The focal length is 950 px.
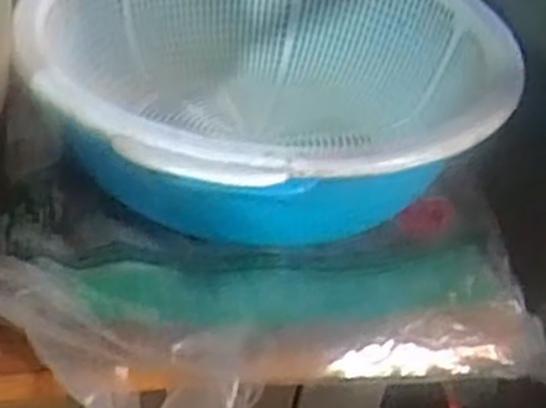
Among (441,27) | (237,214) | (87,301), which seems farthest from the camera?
(441,27)

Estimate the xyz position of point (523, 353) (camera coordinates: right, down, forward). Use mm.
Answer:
(110, 66, 432)

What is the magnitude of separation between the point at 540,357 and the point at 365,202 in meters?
0.106

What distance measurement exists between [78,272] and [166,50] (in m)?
0.189

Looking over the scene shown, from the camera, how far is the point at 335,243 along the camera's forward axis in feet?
1.482

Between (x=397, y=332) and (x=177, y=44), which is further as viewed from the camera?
(x=177, y=44)

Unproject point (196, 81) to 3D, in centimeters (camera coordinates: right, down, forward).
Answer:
(-4.5, -7.3, 55.9)

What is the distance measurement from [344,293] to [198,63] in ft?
0.648

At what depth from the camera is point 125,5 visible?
0.520m

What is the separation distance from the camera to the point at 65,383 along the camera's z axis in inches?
14.88

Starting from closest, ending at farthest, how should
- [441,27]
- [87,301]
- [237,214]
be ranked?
[87,301] → [237,214] → [441,27]

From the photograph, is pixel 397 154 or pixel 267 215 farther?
pixel 267 215

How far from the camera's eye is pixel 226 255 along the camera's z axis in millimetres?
436

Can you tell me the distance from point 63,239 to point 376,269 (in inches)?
5.60

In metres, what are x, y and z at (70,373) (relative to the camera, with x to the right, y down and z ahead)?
(-0.081, 0.068, 0.378)

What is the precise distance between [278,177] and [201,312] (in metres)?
0.071

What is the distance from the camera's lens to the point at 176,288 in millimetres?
410

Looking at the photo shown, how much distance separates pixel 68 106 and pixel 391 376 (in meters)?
0.174

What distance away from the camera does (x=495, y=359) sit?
1.348ft

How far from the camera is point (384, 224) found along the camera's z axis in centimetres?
46.6

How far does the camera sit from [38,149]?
1.603 ft

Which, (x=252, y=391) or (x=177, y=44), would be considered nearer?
(x=252, y=391)

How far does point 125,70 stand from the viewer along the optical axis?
52.7 cm
